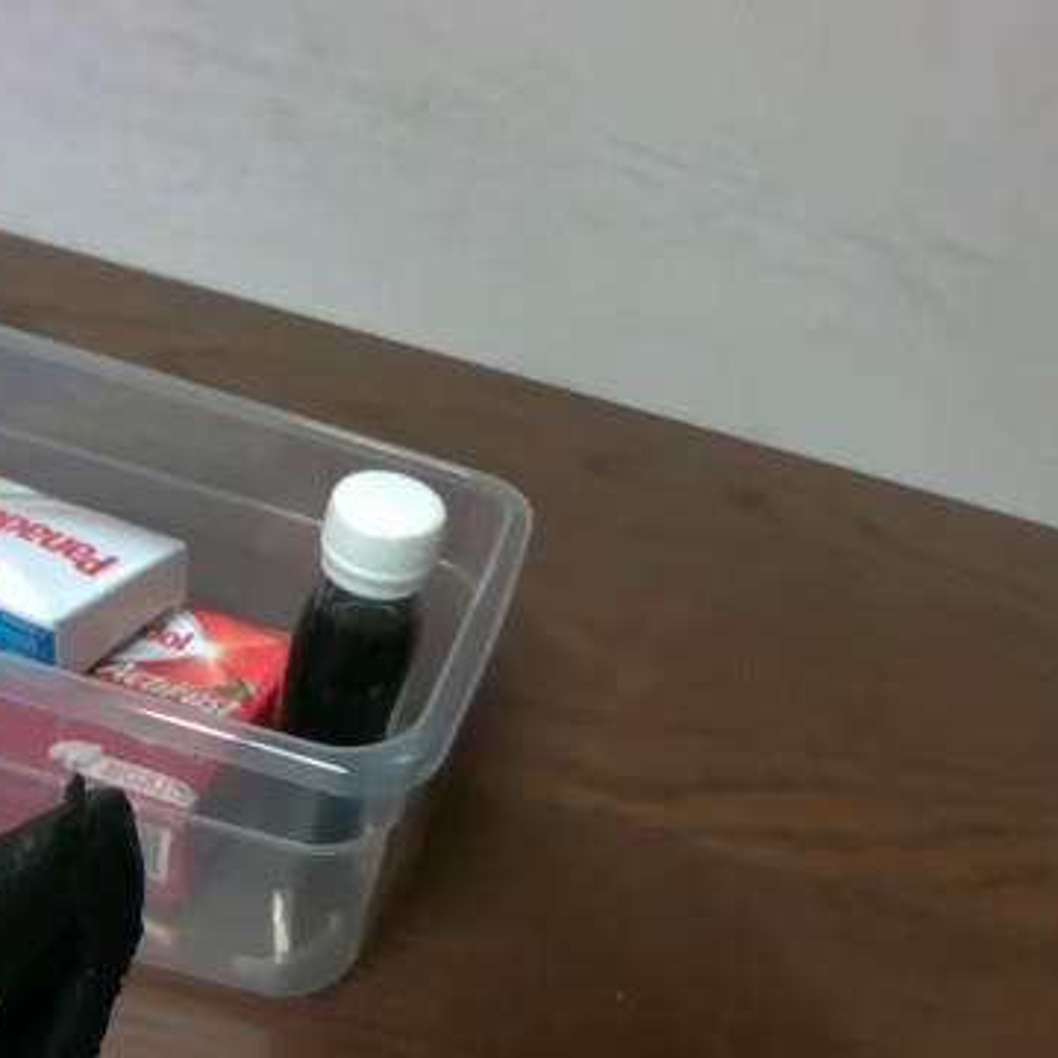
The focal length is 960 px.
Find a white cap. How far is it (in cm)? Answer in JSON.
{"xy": [386, 518], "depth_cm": 23.5}
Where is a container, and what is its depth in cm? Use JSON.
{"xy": [142, 445], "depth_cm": 30.0}
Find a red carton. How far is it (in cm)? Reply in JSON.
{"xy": [201, 662], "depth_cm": 27.9}
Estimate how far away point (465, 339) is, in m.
0.594
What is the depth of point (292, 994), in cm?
24.6
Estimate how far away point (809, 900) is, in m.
0.319
